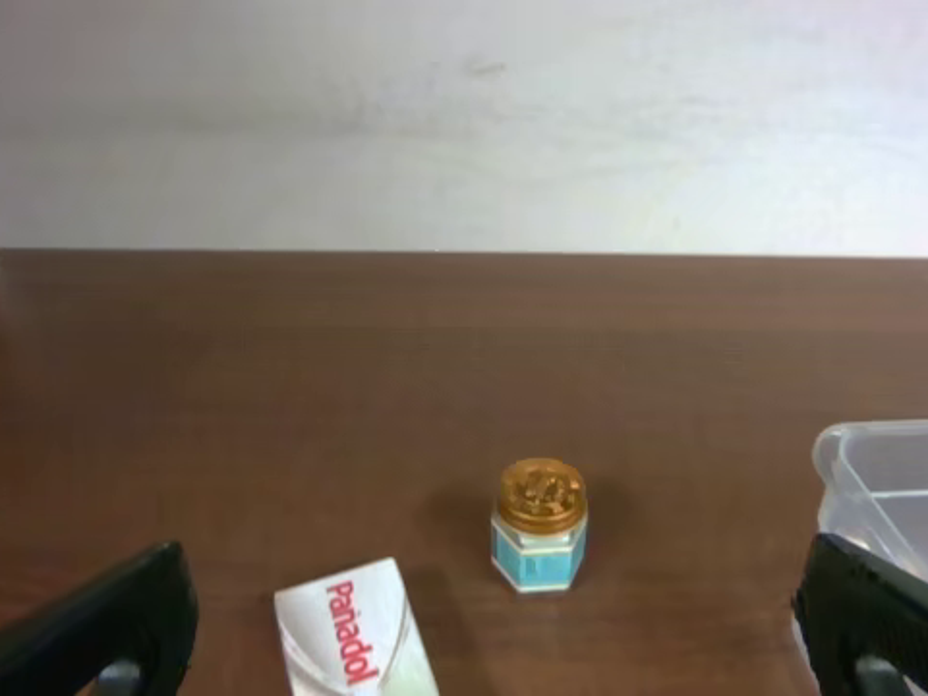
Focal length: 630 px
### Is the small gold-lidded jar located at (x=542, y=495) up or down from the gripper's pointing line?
down

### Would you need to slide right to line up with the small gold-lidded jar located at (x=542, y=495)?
yes

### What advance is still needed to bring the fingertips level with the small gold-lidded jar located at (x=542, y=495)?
roughly 5.6 inches

